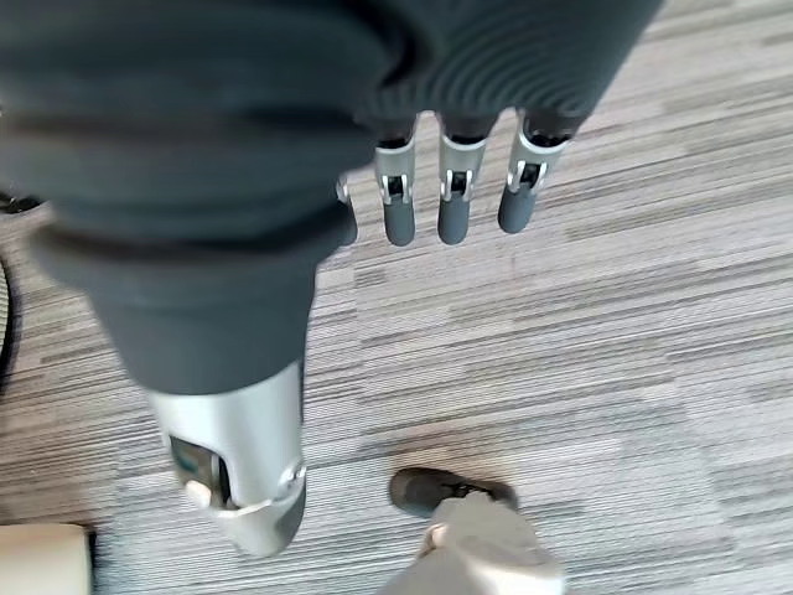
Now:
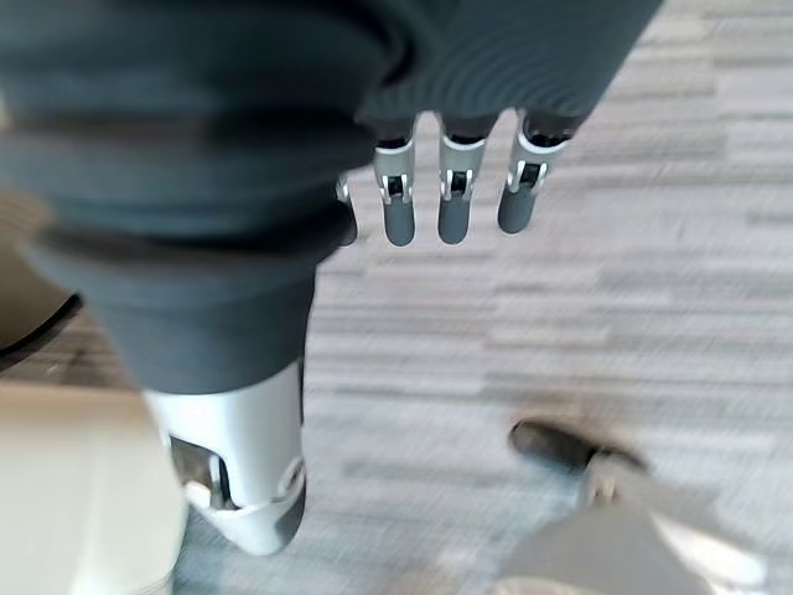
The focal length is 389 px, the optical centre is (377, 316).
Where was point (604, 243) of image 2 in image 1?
[448, 282]
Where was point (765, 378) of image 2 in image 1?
[609, 384]
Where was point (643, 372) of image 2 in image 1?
[500, 399]
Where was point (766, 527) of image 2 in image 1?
[638, 531]
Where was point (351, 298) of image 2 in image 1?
hidden
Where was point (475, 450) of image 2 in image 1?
[361, 507]
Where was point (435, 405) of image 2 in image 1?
[320, 469]
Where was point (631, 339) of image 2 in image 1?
[484, 368]
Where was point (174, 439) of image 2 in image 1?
on the gripper
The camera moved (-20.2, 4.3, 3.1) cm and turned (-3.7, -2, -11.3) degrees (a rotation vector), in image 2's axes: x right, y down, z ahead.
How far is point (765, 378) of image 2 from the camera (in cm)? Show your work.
Same point in image 1: (609, 384)
Lens distortion: small
With the camera's turn undone = (609, 384) rotated by (3.7, 2, 11.3) degrees = (609, 405)
Parallax in x = 609 - 765 = -156 px
Pixels from centre = 609 - 377 = 232 px
Depth = (focal length × move right - pixels from centre × move ahead) / parallax = (389 × (-20.2) - 232 × 3.1) / (-156) = (-7857.8 - 719.2) / (-156) = -8577 / (-156) = 55.0 cm
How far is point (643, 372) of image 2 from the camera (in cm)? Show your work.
Same point in image 1: (500, 399)
Lens distortion: small
With the camera's turn undone = (500, 399) rotated by (3.7, 2, 11.3) degrees = (497, 398)
Parallax in x = 497 - 643 = -146 px
Pixels from centre = 497 - 377 = 120 px
Depth = (focal length × move right - pixels from centre × move ahead) / parallax = (389 × (-20.2) - 120 × 3.1) / (-146) = (-7857.8 - 372) / (-146) = -8229.8 / (-146) = 56.4 cm
